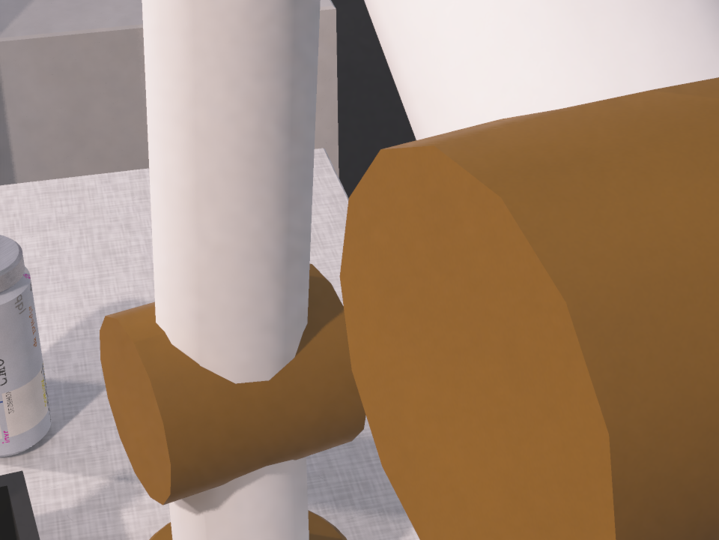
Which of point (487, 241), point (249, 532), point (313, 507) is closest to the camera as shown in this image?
point (487, 241)

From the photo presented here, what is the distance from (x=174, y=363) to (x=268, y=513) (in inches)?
4.29

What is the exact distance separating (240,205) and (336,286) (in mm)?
499

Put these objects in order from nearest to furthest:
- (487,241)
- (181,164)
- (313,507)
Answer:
(487,241) → (181,164) → (313,507)

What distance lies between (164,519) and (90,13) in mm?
1489

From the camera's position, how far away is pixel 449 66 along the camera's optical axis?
0.30 meters

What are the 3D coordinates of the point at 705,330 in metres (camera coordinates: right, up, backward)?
(0.057, -0.010, -0.244)

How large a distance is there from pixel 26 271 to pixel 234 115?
1.191 ft

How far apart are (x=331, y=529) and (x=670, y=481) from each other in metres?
0.63

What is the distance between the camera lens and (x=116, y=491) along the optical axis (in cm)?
94.0

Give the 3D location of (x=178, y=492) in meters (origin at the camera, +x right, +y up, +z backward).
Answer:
(-0.088, -0.108, -0.720)

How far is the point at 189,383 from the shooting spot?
0.70m

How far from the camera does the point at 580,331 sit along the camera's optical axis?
0.24 meters

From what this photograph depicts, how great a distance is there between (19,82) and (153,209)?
163.3 cm

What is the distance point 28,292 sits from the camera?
926 mm

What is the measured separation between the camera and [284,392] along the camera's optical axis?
720 mm

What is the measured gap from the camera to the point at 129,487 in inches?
37.13

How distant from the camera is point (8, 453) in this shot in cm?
96.2

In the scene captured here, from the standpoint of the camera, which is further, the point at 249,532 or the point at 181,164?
the point at 249,532

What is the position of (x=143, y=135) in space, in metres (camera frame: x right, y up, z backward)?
(-0.339, 0.211, -2.324)

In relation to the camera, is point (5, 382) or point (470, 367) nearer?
point (470, 367)

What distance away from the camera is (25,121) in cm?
226.6
